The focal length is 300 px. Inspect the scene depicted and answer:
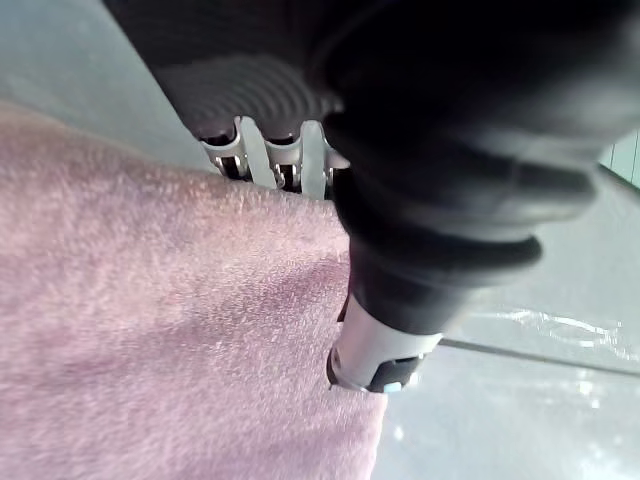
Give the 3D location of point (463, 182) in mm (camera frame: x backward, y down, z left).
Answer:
(-61, -13, -27)

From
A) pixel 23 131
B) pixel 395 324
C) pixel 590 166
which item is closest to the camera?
pixel 590 166

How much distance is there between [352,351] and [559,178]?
82 millimetres

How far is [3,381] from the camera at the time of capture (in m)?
0.136

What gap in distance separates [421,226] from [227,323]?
0.126 m

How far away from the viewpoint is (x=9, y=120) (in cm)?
12.7

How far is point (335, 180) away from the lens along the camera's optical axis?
0.089 meters

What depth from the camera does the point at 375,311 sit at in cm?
9.2

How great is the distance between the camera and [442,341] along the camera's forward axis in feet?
0.810

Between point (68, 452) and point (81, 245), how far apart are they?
0.104 meters

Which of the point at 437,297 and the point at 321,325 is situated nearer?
the point at 437,297

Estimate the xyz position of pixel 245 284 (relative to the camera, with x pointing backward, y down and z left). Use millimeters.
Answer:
(-159, 18, 43)

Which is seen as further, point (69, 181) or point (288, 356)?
point (288, 356)

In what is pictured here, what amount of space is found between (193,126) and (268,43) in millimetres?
41

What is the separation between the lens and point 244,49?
0.208ft

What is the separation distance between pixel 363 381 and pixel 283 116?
0.317 feet

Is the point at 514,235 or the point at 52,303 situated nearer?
the point at 514,235

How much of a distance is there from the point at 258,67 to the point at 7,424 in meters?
0.198

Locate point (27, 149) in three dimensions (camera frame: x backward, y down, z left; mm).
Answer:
(-126, -42, 126)

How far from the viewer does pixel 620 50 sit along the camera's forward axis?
0.147 ft

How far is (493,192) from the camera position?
62 mm

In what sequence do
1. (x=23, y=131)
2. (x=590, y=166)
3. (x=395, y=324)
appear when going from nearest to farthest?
(x=590, y=166) → (x=395, y=324) → (x=23, y=131)

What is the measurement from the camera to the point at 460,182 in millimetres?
60
